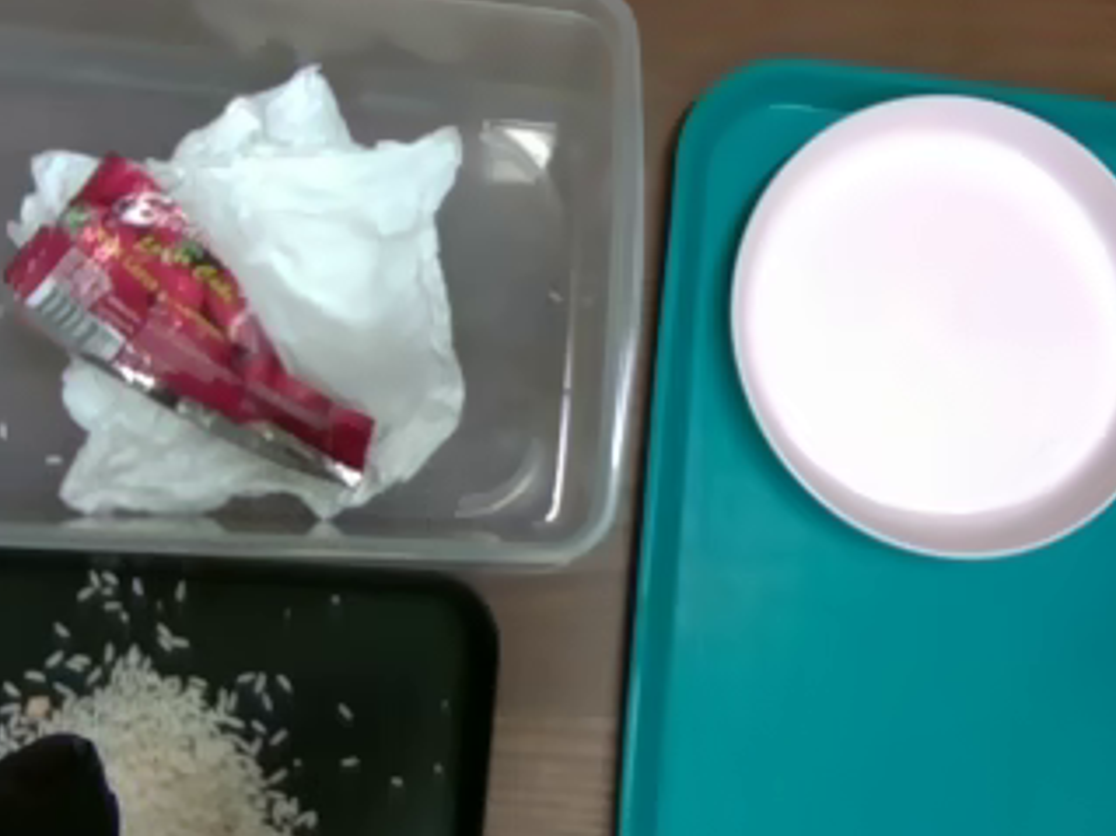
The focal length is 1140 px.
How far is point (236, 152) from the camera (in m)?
0.416
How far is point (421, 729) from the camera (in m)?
0.422
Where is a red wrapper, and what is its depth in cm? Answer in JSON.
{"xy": [117, 278], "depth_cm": 37.8}
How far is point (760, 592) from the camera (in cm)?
44.8
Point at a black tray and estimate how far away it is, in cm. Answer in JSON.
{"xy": [372, 638], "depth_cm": 42.2}
